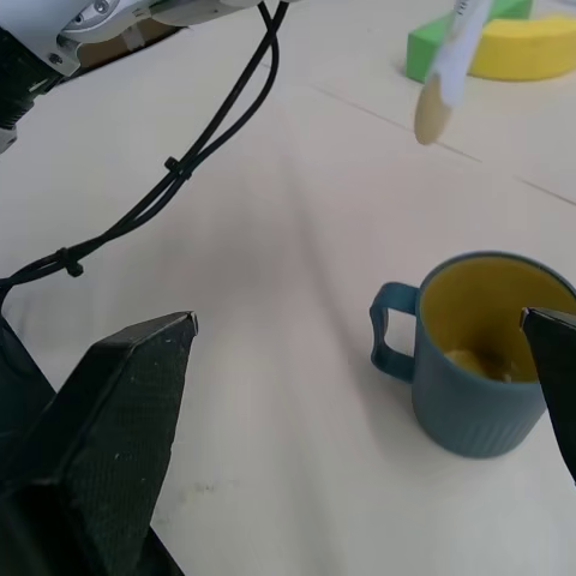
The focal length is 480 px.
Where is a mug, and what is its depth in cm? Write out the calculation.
Pixel: (485, 347)
Endpoints: (424, 430), (508, 252)
Span in pixels = sqrt((508 - 424)^2 + (430 - 252)^2) = 197 px
Real span: about 10.5 cm
Distance from the camera = focal length * real span / span in pixels = 480 * 10.5 / 197 = 25.6 cm
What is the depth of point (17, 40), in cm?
20.9
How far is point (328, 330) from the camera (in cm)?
31.7
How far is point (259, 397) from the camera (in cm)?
28.7
